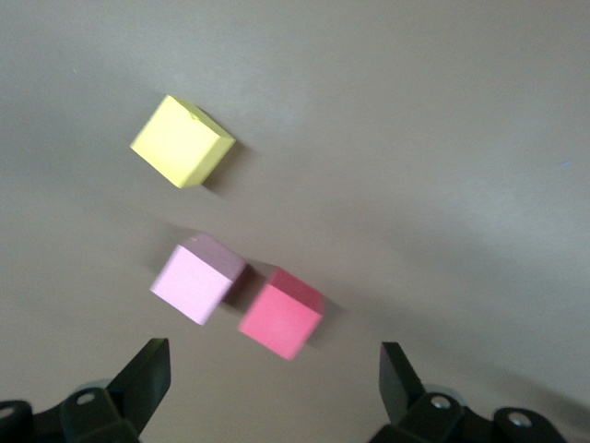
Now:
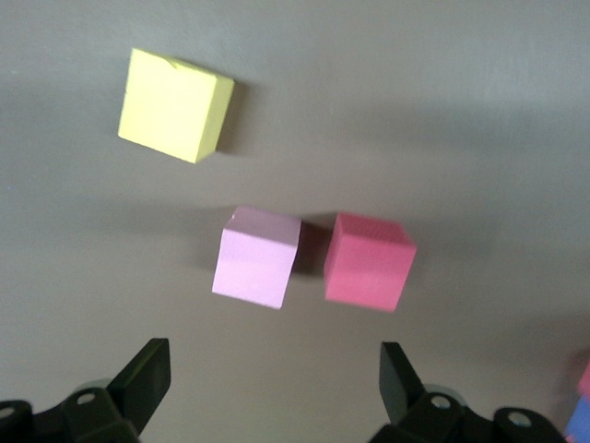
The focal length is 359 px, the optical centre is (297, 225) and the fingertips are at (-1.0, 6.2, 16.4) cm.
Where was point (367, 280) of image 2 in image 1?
[275, 328]
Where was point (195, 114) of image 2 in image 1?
[194, 155]
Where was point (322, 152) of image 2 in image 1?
[281, 216]
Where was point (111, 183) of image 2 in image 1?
[108, 176]
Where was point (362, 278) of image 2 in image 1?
[272, 324]
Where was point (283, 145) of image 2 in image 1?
[253, 200]
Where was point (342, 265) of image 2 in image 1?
[261, 309]
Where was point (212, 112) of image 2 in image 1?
[208, 156]
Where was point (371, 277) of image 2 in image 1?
[279, 326]
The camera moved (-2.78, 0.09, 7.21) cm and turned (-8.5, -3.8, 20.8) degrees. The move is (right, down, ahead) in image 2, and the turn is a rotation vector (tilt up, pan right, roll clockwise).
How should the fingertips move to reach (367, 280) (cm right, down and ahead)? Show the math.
In image 1: (275, 328)
Lens distortion: small
Without the rotation = (275, 328) rotated by (8.5, 3.8, -20.8) degrees = (326, 270)
Disparity in x = 326 - 367 = -41 px
Pixels from centre = 326 - 297 = 29 px
Depth = (focal length * move right - pixels from centre * move ahead) / disparity = (359 * (-2.78) - 29 * 7.21) / (-41) = (-998.02 - 209.09) / (-41) = -1207.11 / (-41) = 29.4 cm
Right of the camera = (x - centre x) * depth / focal length = (367 - 297) * 29.4 / 359 = 5.7 cm
Down from the camera = (y - centre y) * depth / focal length = (280 - 225) * 29.4 / 359 = 4.5 cm
Offset = (right, down, depth) - fingertips = (5.7, 4.5, 29.4) - (-1.0, 6.2, 16.4) = (6.7, -1.7, 13.0) cm
Would closing now pinch that exact spot? no
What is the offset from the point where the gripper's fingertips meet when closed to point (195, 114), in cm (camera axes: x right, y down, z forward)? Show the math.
In image 1: (194, 155)
Lens distortion: small
Without the rotation = (194, 155) rotated by (8.5, 3.8, -20.8) degrees = (188, 139)
Disparity in y = 139 - 114 = 25 px
Pixels from centre = 139 - 225 = -86 px
Depth = (focal length * move down - pixels from centre * move ahead) / disparity = (359 * 0.09 - (-86) * 7.21) / 25 = (32.31 - (-620.06)) / 25 = 652.37 / 25 = 26.1 cm
Right of the camera = (x - centre x) * depth / focal length = (195 - 297) * 26.1 / 359 = -7.4 cm
Down from the camera = (y - centre y) * depth / focal length = (114 - 225) * 26.1 / 359 = -8.1 cm
Offset = (right, down, depth) - fingertips = (-7.4, -8.1, 26.1) - (-1.0, 6.2, 16.4) = (-6.4, -14.3, 9.7) cm
Would closing now pinch that exact spot? no
